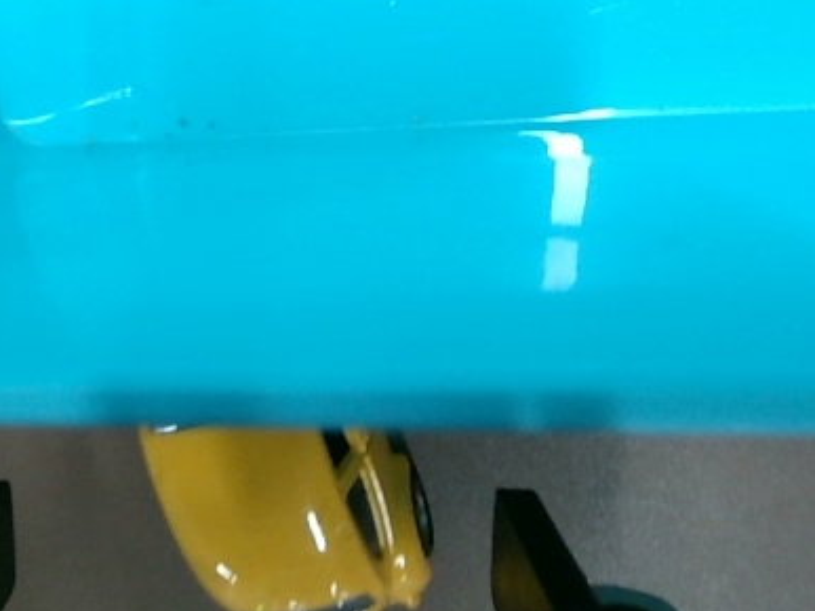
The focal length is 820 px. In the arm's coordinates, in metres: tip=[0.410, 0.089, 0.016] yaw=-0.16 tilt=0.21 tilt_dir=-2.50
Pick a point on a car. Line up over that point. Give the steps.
Car: pixel (293, 529)
Spot straight below the gripper: (254, 534)
Offset right in the picture ≈ 0.009 m
Offset up in the picture ≈ 0.006 m
Picture right, in the arm's axes = (cos(yaw), sin(yaw)) = (cos(-0.16), sin(-0.16)) = (0.987, -0.159)
Picture up, in the arm's axes = (-sin(yaw), cos(yaw)) = (0.159, 0.987)
Move = offset right × picture right + offset up × picture up = 0.009 × (0.987, -0.159) + 0.006 × (0.159, 0.987) = (0.010, 0.004) m
Target = tip + move = (0.410, 0.089) + (0.010, 0.004) = (0.420, 0.093) m
Length of the move = √(0.010² + 0.004²) = 0.011 m
Lined up before moving (within 0.02 m)? 0.011 < 0.02, so yes
